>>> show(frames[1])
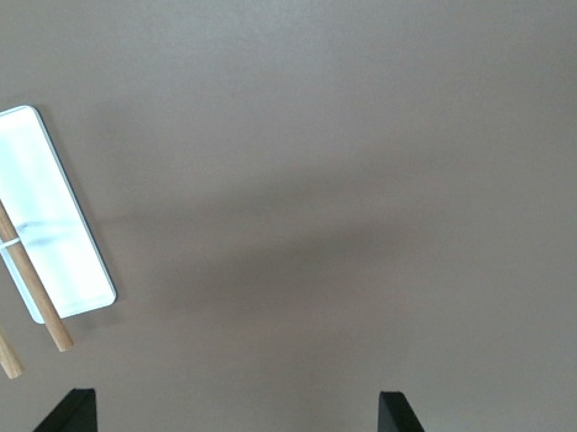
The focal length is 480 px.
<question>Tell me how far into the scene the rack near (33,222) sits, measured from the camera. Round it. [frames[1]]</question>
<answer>53 cm.</answer>
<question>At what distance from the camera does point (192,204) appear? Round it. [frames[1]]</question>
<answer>53 cm.</answer>
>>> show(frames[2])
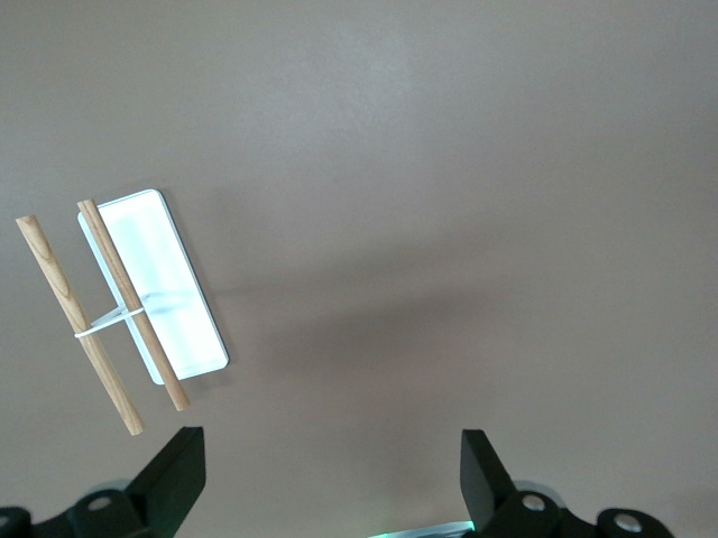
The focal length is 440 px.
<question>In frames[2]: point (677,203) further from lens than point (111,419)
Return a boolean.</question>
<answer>False</answer>
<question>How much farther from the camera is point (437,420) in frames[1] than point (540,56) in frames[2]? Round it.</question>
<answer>15 cm.</answer>
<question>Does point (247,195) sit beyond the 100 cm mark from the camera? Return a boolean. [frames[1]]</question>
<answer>False</answer>
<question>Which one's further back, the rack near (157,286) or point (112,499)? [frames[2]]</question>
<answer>The rack near (157,286).</answer>
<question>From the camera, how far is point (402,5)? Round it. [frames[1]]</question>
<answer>48 cm.</answer>
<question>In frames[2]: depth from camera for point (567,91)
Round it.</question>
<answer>48 cm.</answer>
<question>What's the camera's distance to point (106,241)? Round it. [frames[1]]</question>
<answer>54 cm.</answer>
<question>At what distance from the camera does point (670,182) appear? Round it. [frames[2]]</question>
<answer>50 cm.</answer>
